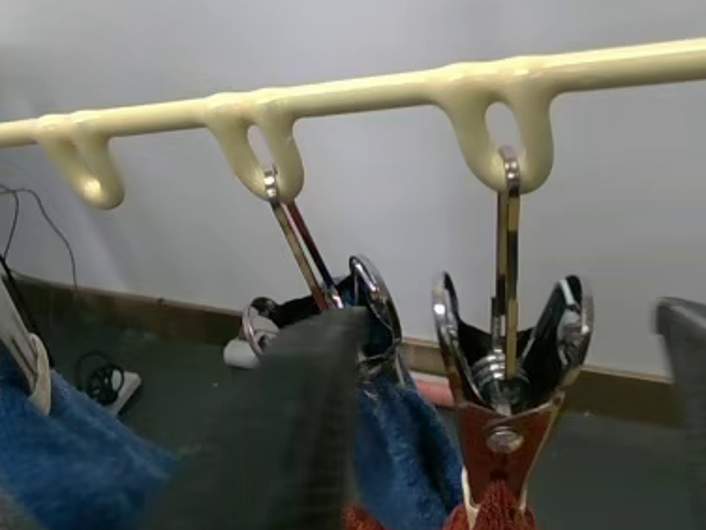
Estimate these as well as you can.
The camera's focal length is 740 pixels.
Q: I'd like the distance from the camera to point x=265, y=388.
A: About 3.2 in.
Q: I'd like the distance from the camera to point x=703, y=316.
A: About 3.8 in.
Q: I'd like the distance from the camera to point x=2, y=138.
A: About 7.4 in.
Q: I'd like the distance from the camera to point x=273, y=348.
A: About 3.5 in.
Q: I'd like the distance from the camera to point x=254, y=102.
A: About 5.7 in.
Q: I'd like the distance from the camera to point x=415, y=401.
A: About 6.7 in.
